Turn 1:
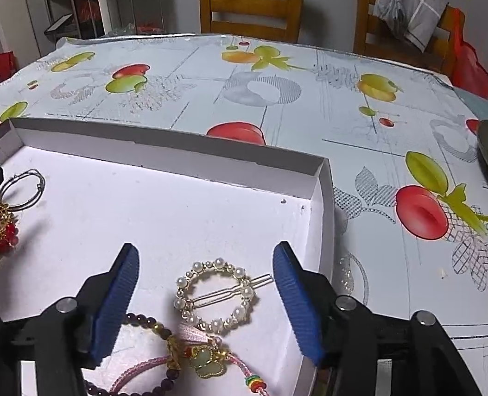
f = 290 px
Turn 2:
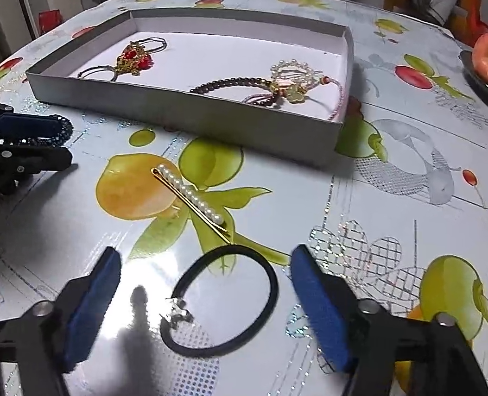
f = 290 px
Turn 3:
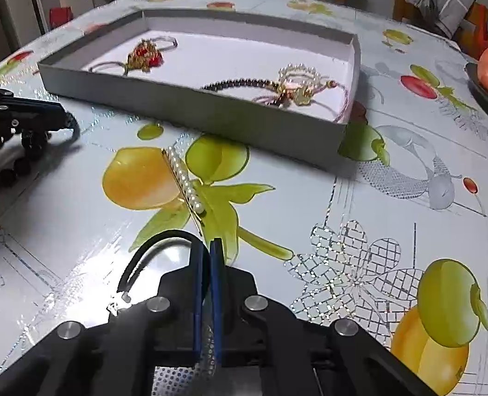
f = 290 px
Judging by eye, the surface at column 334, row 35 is 0.272 m from the camera.
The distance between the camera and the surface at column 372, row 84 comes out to 0.267 m.
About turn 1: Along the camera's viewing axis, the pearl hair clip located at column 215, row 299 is 0.143 m out.
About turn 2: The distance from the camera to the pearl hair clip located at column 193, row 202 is 0.159 m.
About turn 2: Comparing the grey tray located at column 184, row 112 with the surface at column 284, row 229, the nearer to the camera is the surface at column 284, row 229.
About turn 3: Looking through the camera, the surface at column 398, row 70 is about 0.302 m away.
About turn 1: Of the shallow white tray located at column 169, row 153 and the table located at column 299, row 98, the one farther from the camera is the table.
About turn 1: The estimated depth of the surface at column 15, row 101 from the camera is 0.305 m.
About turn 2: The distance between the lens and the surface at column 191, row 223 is 0.151 m.
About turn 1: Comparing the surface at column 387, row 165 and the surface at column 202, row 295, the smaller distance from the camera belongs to the surface at column 202, row 295.
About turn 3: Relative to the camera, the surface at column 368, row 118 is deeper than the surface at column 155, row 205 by 0.068 m.
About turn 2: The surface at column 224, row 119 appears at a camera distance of 0.172 m.
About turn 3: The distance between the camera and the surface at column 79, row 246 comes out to 0.135 m.
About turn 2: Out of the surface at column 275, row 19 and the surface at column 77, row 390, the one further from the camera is the surface at column 275, row 19.
